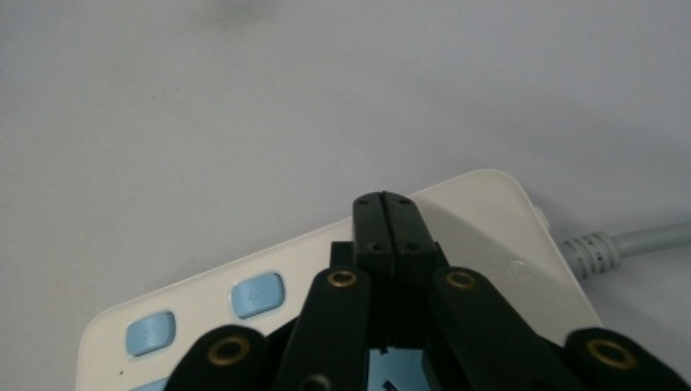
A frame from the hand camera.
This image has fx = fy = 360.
- closer: pixel (621, 290) or pixel (72, 243): pixel (621, 290)
- range to pixel (294, 171): 0.17 metres
- which farther pixel (238, 225) vs pixel (127, 188): pixel (127, 188)
- depth reading for pixel (507, 101): 0.15 metres
- distance from pixel (127, 188) to pixel (294, 171): 0.10 metres
